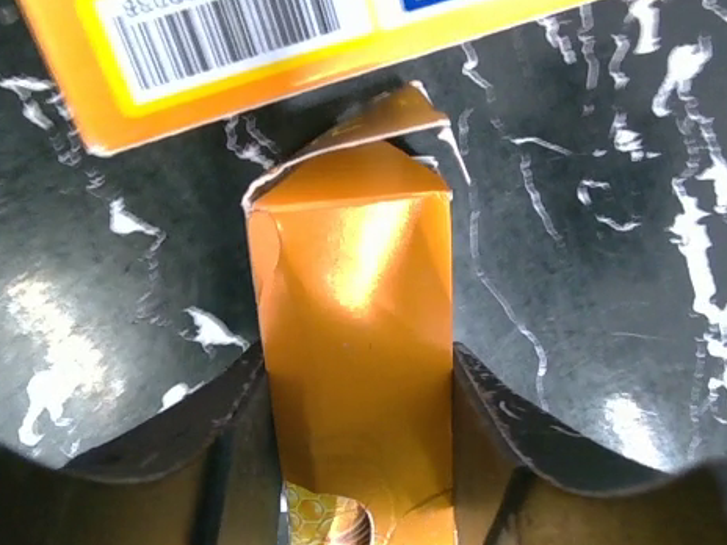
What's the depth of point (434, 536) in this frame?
12.6 cm

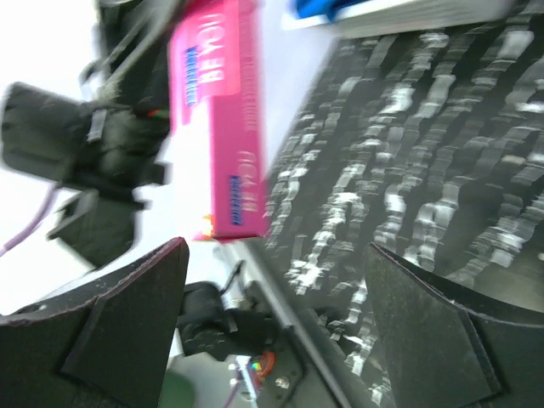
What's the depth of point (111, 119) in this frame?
25.7 cm

